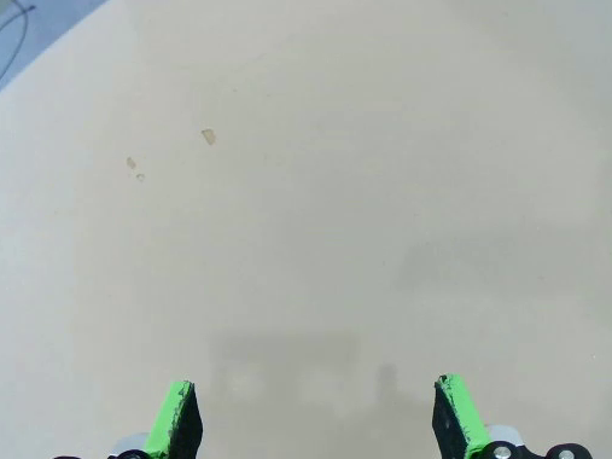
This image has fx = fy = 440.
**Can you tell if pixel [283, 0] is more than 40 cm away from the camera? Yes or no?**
no

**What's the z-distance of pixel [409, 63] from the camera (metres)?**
0.28 m, roughly.

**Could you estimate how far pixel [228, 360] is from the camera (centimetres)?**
25 cm or so.

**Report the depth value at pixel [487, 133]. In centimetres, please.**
I'd say 26 cm.

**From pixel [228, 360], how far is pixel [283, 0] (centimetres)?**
Around 26 cm.

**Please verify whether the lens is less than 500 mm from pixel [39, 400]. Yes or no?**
yes

